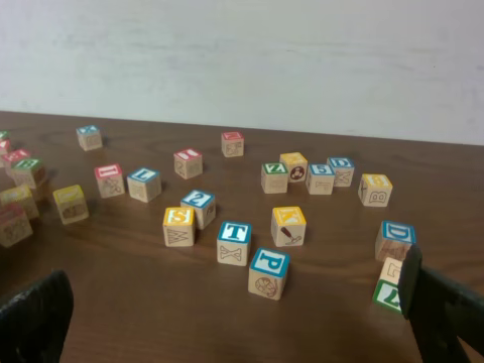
Question: Can I get the width of the block seen at column 269, row 265? Answer in m. Roughly is fine.
Answer: 0.03 metres

Question: To grasp the green-bordered cube seen at column 273, row 169, what opening width is needed? Answer in m. Roughly is fine.
Answer: 0.03 metres

Question: Tell me: the block seen at column 269, row 265 or the paler cube seen at column 200, row 201, which is nearer the camera?
Answer: the block

Question: how far is the paler cube seen at column 200, row 201 from the block seen at column 269, row 265 in real life
Answer in m. Roughly is fine.
Answer: 0.12 metres

